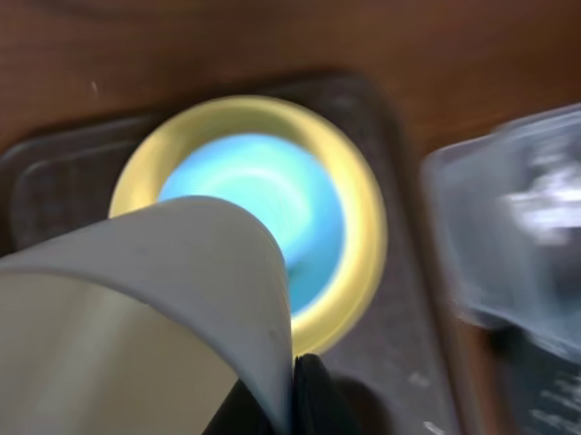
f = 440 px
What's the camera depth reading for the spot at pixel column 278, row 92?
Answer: 0.326 m.
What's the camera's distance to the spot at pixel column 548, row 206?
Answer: 0.322 m.
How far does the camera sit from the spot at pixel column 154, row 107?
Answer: 0.313 m.
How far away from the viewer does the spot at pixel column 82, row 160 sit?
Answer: 0.300 m.
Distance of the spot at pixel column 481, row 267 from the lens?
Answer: 0.335 m.
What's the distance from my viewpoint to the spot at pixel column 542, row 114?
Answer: 0.345 m.
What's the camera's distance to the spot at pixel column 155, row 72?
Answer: 0.315 m.
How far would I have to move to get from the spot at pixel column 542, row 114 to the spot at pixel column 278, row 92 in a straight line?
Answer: 0.209 m.
